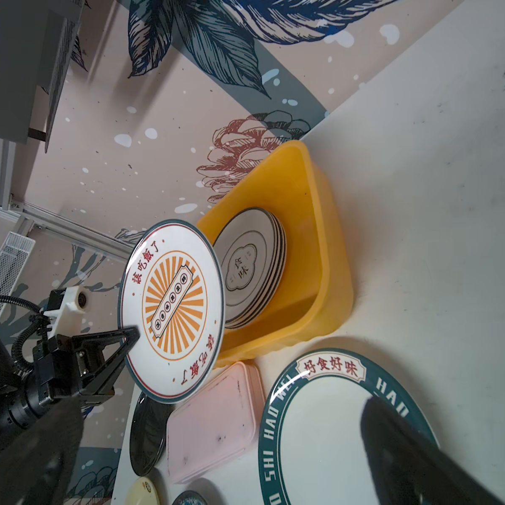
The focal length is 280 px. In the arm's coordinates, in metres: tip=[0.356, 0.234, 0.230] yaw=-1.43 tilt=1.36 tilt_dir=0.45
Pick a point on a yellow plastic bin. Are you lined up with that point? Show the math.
Yellow plastic bin: at (286, 186)
Where the gripper would land if lowered straight down: (476, 462)
Error right in the picture ≈ -0.066 m
Error up in the picture ≈ 0.325 m
Picture right, in the arm's axes = (cos(yaw), sin(yaw)) = (cos(-1.43), sin(-1.43)) = (0.140, -0.990)
Picture up, in the arm's axes = (-sin(yaw), cos(yaw)) = (0.990, 0.140)
Move = error right * picture right + error up * picture up = -0.066 * (0.140, -0.990) + 0.325 * (0.990, 0.140) = (0.313, 0.111) m
Goal = tip + move = (0.356, 0.234) + (0.313, 0.111) = (0.669, 0.345) m
Distance to move = sqrt(0.313^2 + 0.111^2) = 0.332 m
Lined up (within 0.02 m)? 0.332 >= 0.02, so no
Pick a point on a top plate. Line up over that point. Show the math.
Top plate: at (171, 290)
Where the gripper would land if lowered straight down: (476, 462)
Error right in the picture ≈ -0.166 m
Error up in the picture ≈ 0.157 m
Picture right, in the arm's axes = (cos(yaw), sin(yaw)) = (cos(-1.43), sin(-1.43)) = (0.140, -0.990)
Picture up, in the arm's axes = (-sin(yaw), cos(yaw)) = (0.990, 0.140)
Move = error right * picture right + error up * picture up = -0.166 * (0.140, -0.990) + 0.157 * (0.990, 0.140) = (0.132, 0.186) m
Goal = tip + move = (0.356, 0.234) + (0.132, 0.186) = (0.488, 0.420) m
Distance to move = sqrt(0.132^2 + 0.186^2) = 0.228 m
Lined up before moving (within 0.02 m)? 0.228 >= 0.02, so no
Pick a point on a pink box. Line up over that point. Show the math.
Pink box: at (213, 425)
Where the gripper would land if lowered straight down: (476, 462)
Error right in the picture ≈ -0.256 m
Error up in the picture ≈ 0.060 m
Picture right, in the arm's axes = (cos(yaw), sin(yaw)) = (cos(-1.43), sin(-1.43)) = (0.140, -0.990)
Picture up, in the arm's axes = (-sin(yaw), cos(yaw)) = (0.990, 0.140)
Move = error right * picture right + error up * picture up = -0.256 * (0.140, -0.990) + 0.060 * (0.990, 0.140) = (0.024, 0.262) m
Goal = tip + move = (0.356, 0.234) + (0.024, 0.262) = (0.380, 0.496) m
Distance to move = sqrt(0.024^2 + 0.262^2) = 0.263 m
Lined up before moving (within 0.02 m)? 0.263 >= 0.02, so no
